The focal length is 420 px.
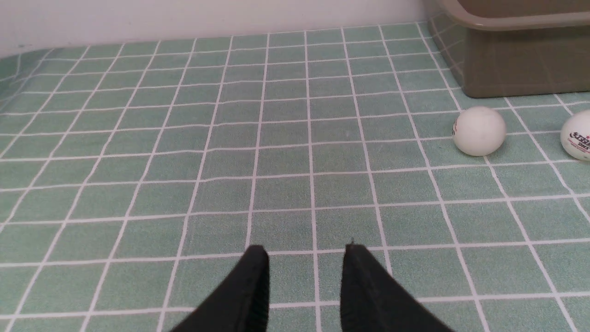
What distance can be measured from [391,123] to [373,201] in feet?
0.34

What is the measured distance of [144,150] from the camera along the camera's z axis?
385 millimetres

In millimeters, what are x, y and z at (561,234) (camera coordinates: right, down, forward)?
(182, 43, 287)

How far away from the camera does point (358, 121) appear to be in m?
0.40

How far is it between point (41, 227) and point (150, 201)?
0.08 m

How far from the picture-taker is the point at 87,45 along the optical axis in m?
0.56

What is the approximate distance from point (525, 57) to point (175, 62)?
377mm

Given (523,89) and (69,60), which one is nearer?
(523,89)

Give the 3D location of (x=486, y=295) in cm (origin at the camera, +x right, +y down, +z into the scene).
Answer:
(11.7, 7.7, 25.7)

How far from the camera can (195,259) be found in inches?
11.43

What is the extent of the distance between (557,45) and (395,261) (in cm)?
24.4

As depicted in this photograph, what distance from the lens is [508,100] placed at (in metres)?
0.41

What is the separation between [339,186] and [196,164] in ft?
0.42

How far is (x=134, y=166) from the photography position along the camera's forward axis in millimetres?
368

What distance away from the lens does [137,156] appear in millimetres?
378

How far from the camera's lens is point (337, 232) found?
0.30 meters

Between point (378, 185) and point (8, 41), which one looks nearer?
point (378, 185)

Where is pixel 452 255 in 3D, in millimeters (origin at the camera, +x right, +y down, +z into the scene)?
(104, 56, 280)

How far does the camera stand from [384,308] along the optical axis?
82 mm

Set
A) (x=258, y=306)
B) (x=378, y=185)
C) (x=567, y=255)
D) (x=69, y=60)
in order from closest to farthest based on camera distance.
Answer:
(x=258, y=306)
(x=567, y=255)
(x=378, y=185)
(x=69, y=60)

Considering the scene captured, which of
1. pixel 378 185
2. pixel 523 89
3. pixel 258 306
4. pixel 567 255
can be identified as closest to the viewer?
pixel 258 306

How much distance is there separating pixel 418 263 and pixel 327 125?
16.7 cm

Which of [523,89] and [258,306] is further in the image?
[523,89]
